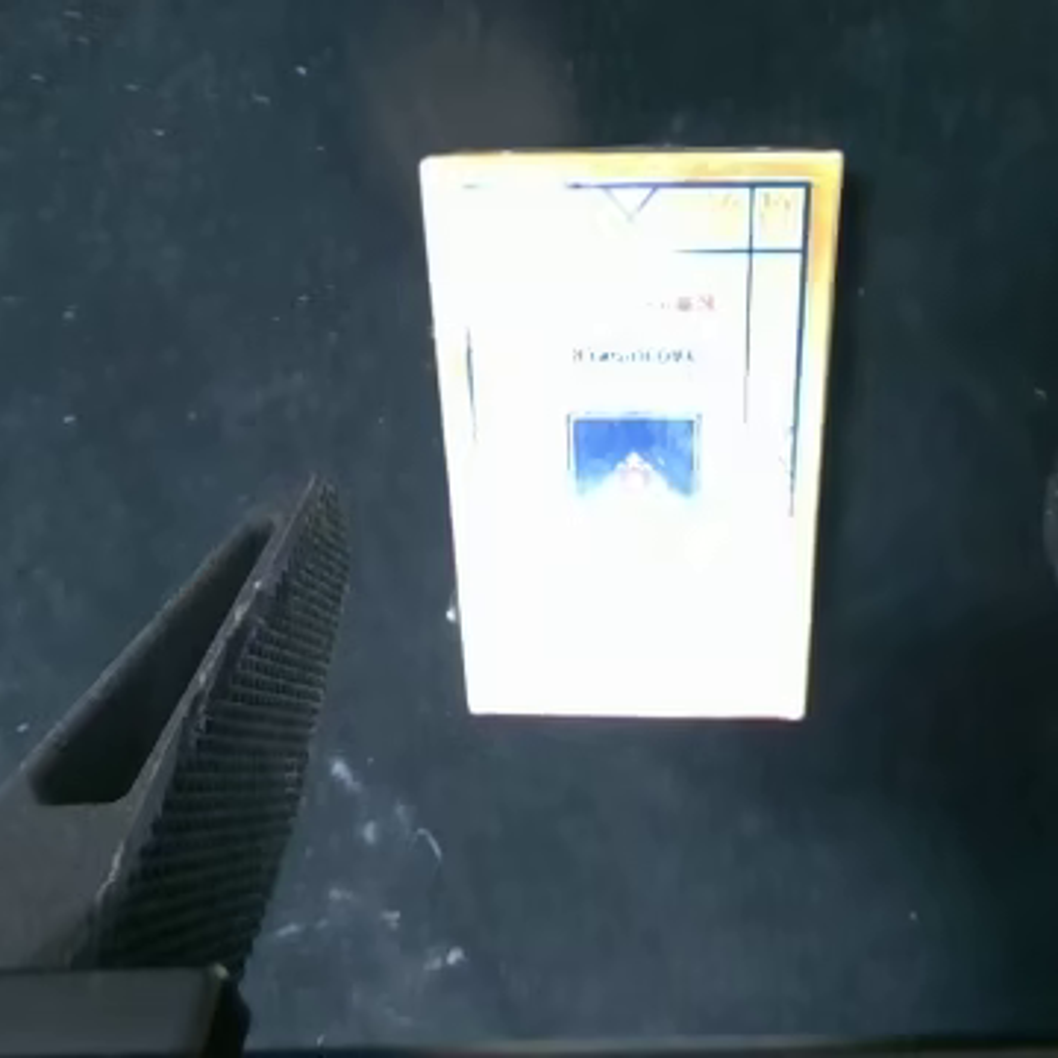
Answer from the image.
**Question:** Does the card box located at (636, 436) measure less than 3.1 cm from side to side?
A) No B) Yes
**Answer:** A

**Question:** Can u tell how long the card box located at (636, 436) is
A) 4.6 cm B) 3.2 cm C) 9.5 cm D) 6.6 cm
**Answer:** C

**Question:** How far back from the lens is the card box located at (636, 436)?
A) 26.3 cm B) 8.7 cm C) 15.1 cm
**Answer:** C

